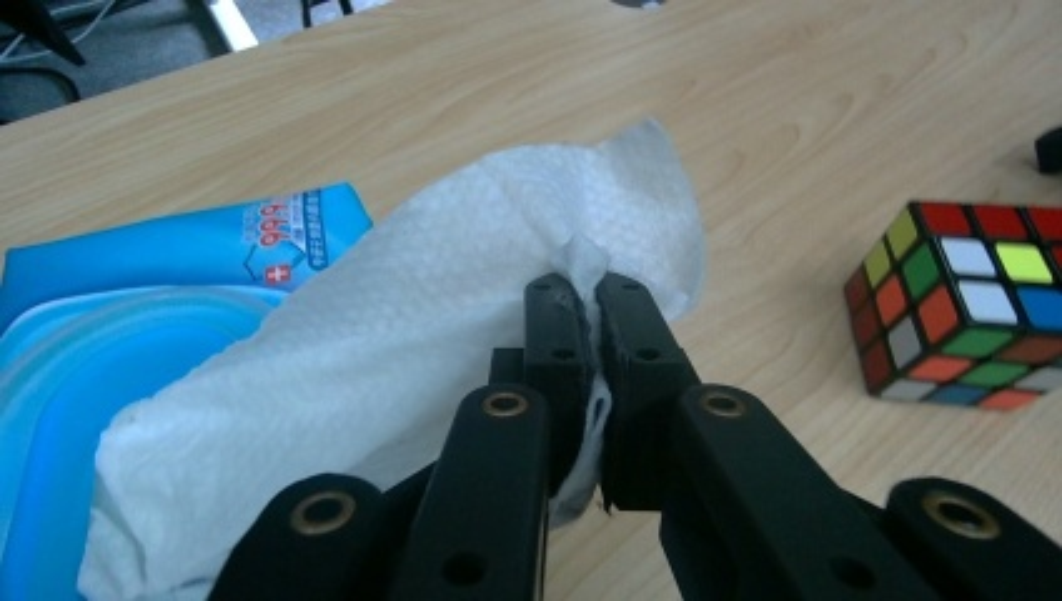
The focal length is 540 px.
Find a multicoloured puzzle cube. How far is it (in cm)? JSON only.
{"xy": [953, 289], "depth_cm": 17.6}
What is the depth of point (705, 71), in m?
0.33
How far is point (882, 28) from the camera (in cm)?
36.2
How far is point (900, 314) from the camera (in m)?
0.20
